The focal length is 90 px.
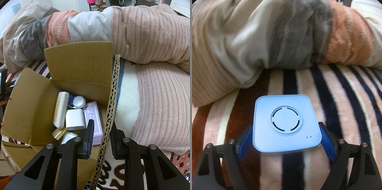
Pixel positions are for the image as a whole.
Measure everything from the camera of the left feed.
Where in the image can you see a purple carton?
(94, 120)

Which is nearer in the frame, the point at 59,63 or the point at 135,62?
the point at 59,63

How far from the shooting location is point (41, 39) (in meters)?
0.286

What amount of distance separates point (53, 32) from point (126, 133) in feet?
1.307

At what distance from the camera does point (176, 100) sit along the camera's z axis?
0.129 meters

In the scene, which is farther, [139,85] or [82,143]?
[139,85]

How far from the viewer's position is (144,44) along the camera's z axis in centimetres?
17.7

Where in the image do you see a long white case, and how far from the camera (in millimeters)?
(60,109), 189 millimeters

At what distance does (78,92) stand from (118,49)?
6.36 inches

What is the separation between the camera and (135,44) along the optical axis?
19.0 cm

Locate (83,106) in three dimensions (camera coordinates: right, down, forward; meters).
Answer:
(-0.027, 0.028, 0.215)

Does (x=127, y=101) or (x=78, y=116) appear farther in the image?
(x=127, y=101)

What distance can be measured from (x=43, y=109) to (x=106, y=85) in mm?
138

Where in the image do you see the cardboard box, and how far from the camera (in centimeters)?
(26,108), 13.5 centimeters

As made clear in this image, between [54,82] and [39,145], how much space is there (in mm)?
145

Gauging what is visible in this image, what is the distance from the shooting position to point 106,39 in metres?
0.205

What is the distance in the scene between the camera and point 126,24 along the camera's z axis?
6.33 inches

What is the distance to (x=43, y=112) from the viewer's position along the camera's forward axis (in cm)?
16.9

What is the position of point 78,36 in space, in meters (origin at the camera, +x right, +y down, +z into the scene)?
(-0.053, -0.178, 0.225)

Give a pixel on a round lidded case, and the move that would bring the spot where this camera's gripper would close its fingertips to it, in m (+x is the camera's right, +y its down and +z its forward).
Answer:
(78, 101), offset (-0.047, -0.027, 0.085)

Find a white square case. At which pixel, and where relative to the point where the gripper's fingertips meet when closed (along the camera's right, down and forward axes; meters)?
(74, 119), offset (-0.053, 0.010, 0.063)

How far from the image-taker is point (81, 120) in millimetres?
194
